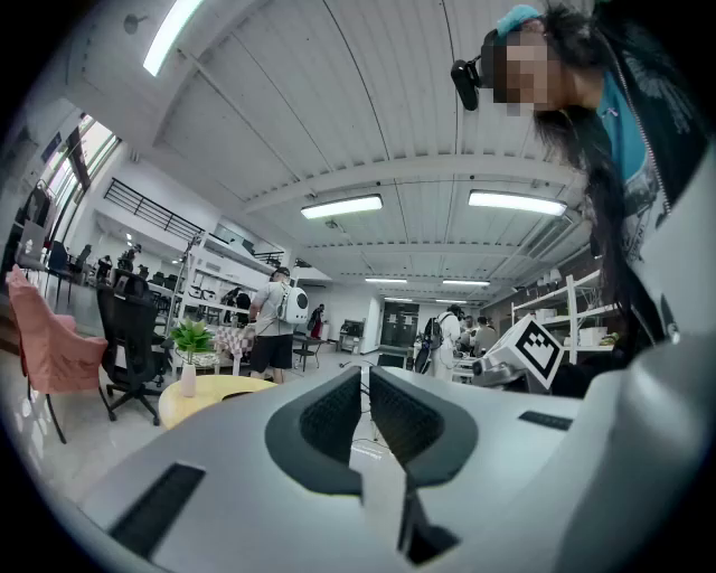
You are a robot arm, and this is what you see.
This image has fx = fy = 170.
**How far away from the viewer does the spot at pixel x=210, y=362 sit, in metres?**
1.25 meters.

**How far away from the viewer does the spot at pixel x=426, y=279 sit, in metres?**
4.86 meters.

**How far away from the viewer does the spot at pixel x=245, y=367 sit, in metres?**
2.31 meters.

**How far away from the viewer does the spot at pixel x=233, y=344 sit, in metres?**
1.61 meters.

